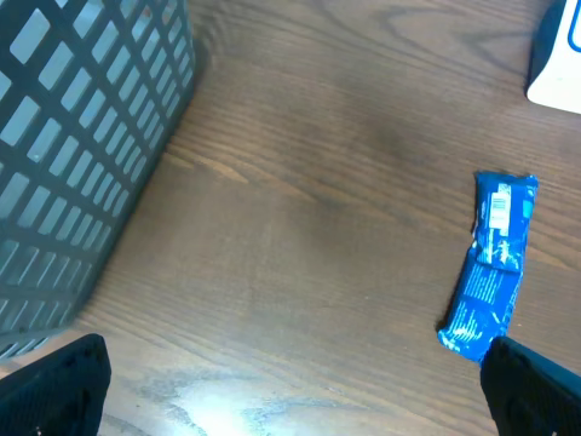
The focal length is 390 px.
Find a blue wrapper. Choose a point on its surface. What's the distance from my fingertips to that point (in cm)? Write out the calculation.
Where the fingertips would meet: pixel (289, 357), depth ≈ 9.5 cm
Blue wrapper: pixel (493, 270), depth ≈ 37.5 cm
Ahead = object depth - fingertip depth = 37.5 - 9.5 = 28.0 cm
Right of the fingertips ≈ 19.3 cm
Down from the fingertips ≈ 1.6 cm
Total distance = √(ahead² + right² + down²) = √(28.0² + 19.3² + 1.6²) = 34.0 cm
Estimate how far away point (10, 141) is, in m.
0.200
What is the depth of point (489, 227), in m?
0.390
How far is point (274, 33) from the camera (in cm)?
47.2
